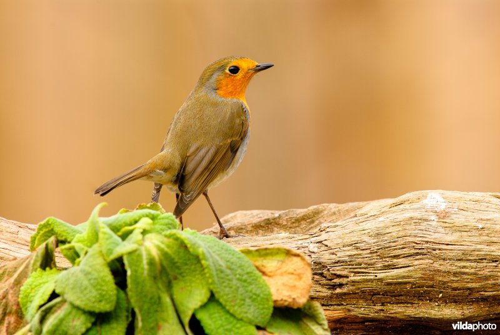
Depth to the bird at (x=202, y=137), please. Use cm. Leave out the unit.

47

